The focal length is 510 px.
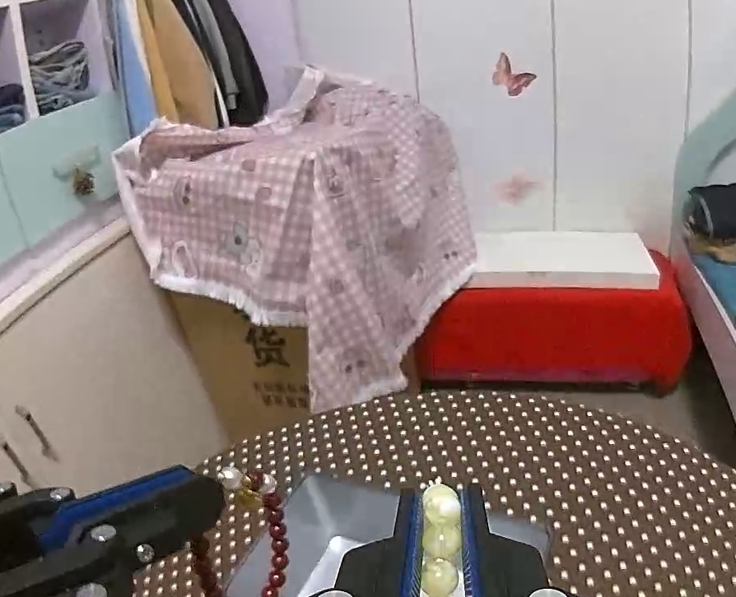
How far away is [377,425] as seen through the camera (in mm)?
412

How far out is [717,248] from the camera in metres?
1.142

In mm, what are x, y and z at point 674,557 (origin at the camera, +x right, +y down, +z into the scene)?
(189, 157, 243)

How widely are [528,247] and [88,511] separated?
147.4 cm

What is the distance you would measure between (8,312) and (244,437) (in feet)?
2.414

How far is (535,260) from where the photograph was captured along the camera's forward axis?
1.386m

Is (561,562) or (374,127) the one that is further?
(374,127)

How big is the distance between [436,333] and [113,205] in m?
0.910

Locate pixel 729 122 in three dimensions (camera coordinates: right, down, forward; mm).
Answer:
(1044, -587, 1186)

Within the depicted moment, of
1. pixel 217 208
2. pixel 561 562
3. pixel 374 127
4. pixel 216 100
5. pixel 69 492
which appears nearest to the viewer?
pixel 69 492

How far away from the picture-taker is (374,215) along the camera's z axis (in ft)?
3.410

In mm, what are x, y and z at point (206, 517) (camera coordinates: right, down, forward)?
(-55, 69, 149)

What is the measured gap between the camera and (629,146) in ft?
4.478

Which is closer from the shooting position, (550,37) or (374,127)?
(374,127)

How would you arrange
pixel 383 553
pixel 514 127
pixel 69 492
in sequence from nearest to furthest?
pixel 383 553 → pixel 69 492 → pixel 514 127

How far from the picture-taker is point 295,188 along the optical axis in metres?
0.875

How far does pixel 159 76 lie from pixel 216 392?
2.644ft

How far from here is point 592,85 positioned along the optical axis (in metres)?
1.311

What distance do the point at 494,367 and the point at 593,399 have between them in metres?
0.321

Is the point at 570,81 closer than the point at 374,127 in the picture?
No

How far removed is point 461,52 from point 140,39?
0.888m

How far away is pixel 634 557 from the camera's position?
0.251 m

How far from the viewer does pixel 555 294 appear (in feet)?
4.201
